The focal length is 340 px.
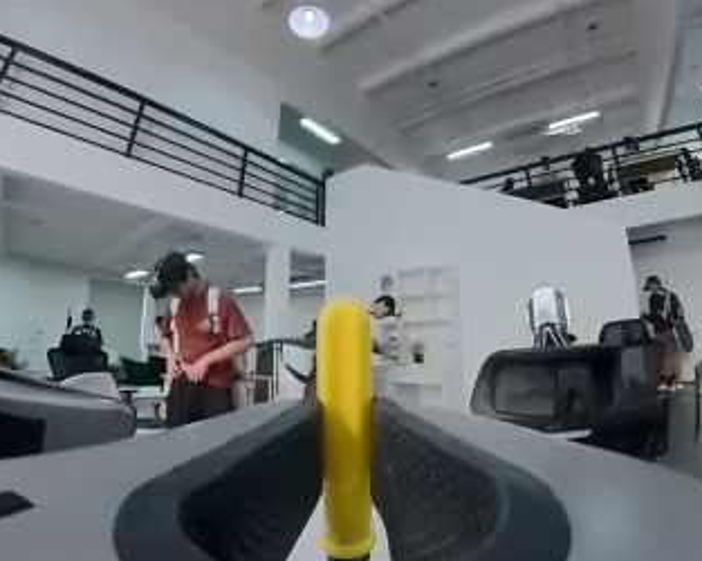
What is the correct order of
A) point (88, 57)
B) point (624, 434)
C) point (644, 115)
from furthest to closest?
point (644, 115), point (88, 57), point (624, 434)

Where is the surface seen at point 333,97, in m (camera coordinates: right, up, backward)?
(-0.336, 3.343, -5.648)

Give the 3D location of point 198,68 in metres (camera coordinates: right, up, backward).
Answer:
(-2.031, 2.740, -3.705)

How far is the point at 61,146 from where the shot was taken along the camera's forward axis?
2.377 m

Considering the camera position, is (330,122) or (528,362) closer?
(528,362)

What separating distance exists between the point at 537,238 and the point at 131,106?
460.5 centimetres

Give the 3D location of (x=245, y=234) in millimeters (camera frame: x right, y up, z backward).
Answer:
(-1299, 551, -4032)

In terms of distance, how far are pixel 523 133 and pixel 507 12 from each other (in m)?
3.040

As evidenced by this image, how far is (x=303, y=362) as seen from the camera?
3.518 metres

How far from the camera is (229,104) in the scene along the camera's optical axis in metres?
4.110

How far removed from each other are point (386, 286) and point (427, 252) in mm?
670

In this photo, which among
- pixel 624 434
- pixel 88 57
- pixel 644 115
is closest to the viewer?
pixel 624 434

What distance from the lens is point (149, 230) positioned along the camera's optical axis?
4088 millimetres

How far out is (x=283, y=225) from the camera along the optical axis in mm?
4536

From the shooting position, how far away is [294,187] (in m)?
5.154

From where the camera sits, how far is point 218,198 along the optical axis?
12.297 feet

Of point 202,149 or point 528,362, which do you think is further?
point 202,149

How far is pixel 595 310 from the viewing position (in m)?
2.888

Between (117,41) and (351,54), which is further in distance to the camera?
(351,54)

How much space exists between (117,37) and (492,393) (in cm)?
475.8

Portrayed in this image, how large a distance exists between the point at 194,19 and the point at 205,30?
220 millimetres

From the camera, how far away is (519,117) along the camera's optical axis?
664.3cm

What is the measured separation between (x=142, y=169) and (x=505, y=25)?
224.88 inches
